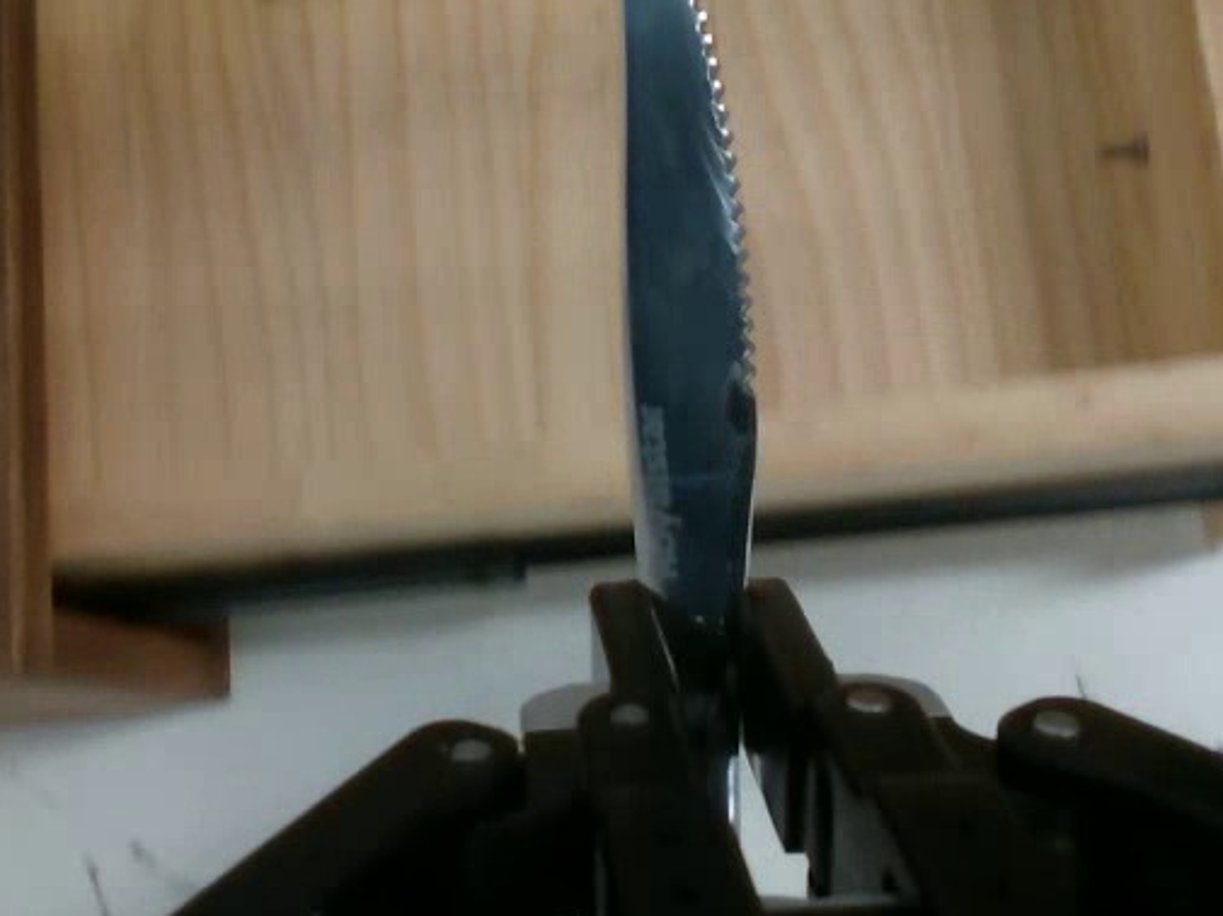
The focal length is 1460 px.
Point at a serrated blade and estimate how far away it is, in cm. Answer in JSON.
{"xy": [688, 342], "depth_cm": 17.9}
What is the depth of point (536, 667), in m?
0.437
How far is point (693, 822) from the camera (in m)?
0.120
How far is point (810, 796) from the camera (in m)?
0.154
